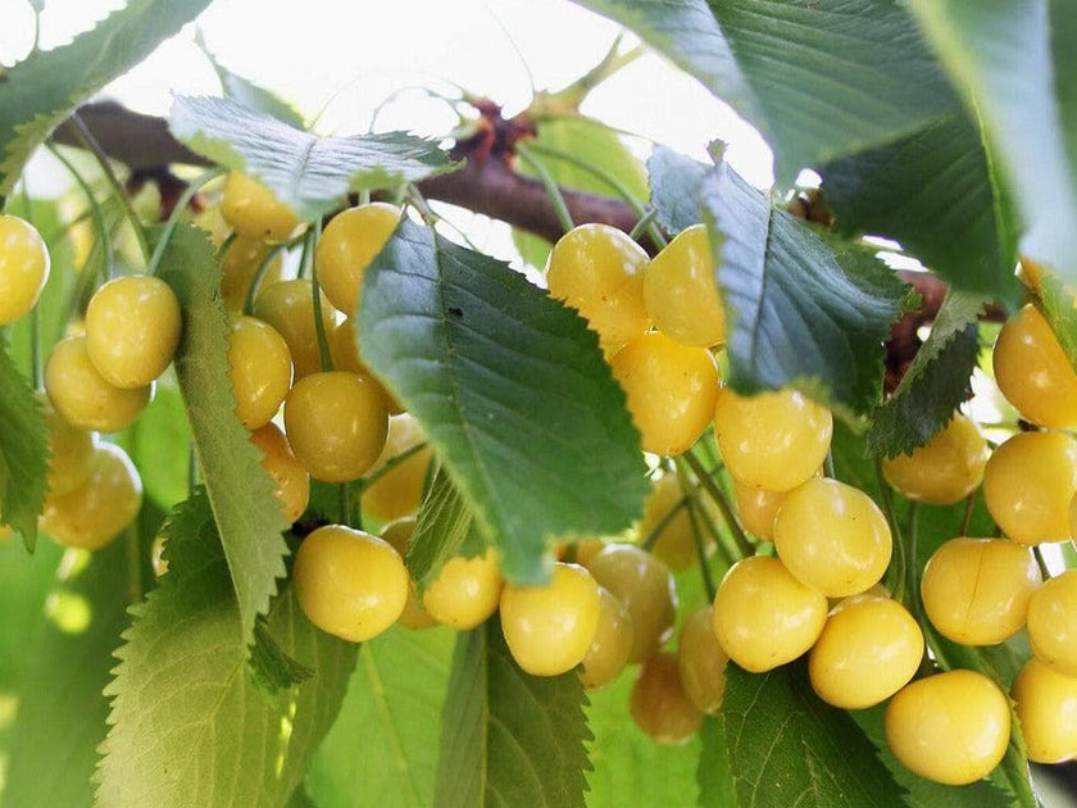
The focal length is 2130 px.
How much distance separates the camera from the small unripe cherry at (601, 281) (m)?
The z-distance from the camera to the small unripe cherry at (601, 281) is 0.369 m.

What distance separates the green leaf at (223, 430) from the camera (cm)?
From the lens, the green leaf at (223, 430) is about 34.6 cm away.

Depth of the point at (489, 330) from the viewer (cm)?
The point at (489, 330) sits 34.0 cm from the camera.

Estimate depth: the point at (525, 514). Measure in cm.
The point at (525, 514) appears at a camera distance of 29.8 cm.

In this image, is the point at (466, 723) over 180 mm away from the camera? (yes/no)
Yes.

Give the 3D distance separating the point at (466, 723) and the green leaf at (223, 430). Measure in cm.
The green leaf at (223, 430) lies at a distance from the point at (466, 723) of about 10.1 cm.

